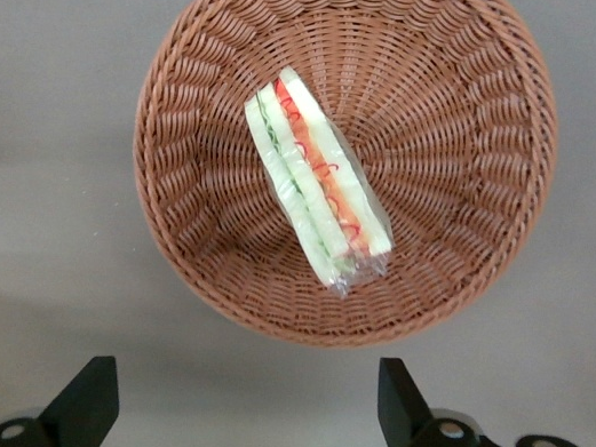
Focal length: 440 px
Which of the point at (384, 0) and the point at (31, 306) is at the front, depth-wise? Answer: The point at (384, 0).
Is the point at (529, 342) less than 700 mm away from where the picture was taken? Reply YES or NO. Answer: YES.
How far is the point at (161, 321) from me, looking through this camera? Answer: About 421 mm.
What's the camera-distance offset of the point at (331, 381) beyond the point at (572, 120)? Answer: About 92 mm.
Tell me how far into the scene the point at (21, 82) sits, measured from the camera. Answer: About 344 mm.
Estimate, in the real 3D scene, the distance from the point at (31, 306) to the point at (572, 120). Answer: About 502 mm.
Straight-line distance, the point at (161, 321) to the point at (21, 82)? Answer: About 238 mm.
